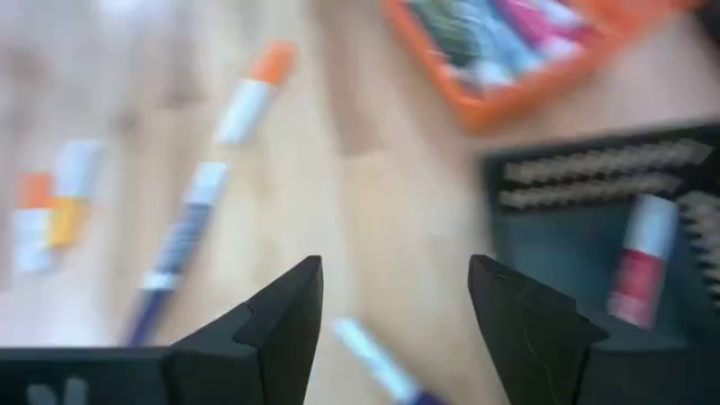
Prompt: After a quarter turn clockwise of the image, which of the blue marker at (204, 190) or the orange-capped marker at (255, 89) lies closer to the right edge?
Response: The orange-capped marker

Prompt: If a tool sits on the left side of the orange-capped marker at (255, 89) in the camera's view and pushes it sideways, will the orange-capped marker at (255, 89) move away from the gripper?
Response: No

